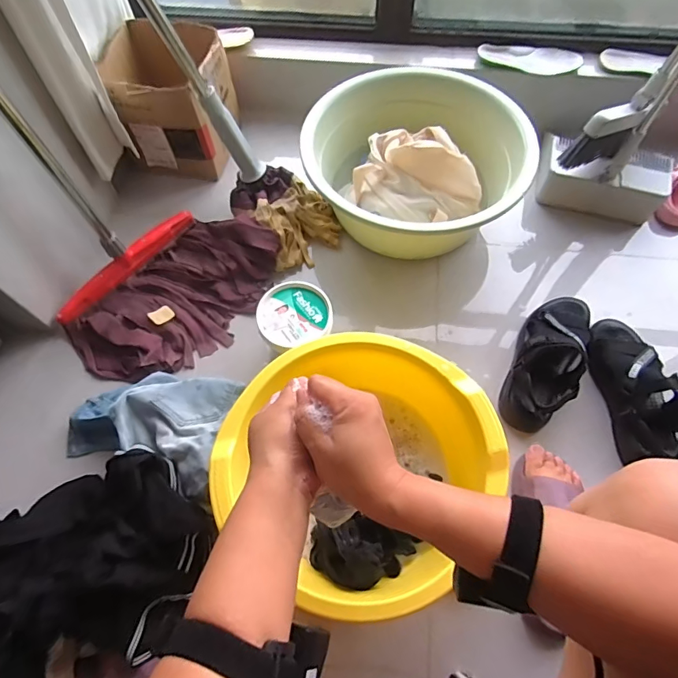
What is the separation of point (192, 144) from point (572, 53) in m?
0.919

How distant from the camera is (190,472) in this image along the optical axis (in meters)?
0.669

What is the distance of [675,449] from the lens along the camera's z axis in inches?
28.91

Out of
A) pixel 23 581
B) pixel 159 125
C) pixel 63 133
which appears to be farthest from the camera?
pixel 159 125

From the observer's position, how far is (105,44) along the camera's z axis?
938mm

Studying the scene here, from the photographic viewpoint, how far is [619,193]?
1009mm

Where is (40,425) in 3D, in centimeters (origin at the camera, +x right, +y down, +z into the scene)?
(-56.2, 16.3, 83.0)

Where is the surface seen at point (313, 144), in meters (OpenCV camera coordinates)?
(-0.051, -0.393, 0.889)

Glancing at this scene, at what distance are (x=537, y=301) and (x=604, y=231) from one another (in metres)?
0.262

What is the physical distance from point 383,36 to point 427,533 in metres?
1.149

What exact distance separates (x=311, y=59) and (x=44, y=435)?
1.069 meters

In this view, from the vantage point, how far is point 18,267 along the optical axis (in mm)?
798

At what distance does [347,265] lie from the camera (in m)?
1.040

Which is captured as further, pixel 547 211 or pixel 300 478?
pixel 547 211

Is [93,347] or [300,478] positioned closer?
[300,478]

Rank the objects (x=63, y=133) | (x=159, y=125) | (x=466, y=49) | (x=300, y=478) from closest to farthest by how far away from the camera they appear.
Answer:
(x=300, y=478), (x=63, y=133), (x=159, y=125), (x=466, y=49)

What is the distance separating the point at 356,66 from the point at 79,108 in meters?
0.678

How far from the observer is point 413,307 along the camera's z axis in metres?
1.002

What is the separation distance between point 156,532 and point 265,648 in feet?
1.393

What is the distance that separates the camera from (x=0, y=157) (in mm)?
741

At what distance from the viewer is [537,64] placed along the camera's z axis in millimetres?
1058

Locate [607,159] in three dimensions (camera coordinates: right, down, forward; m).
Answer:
(0.591, -0.394, 0.970)

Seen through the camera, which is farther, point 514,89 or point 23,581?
point 514,89
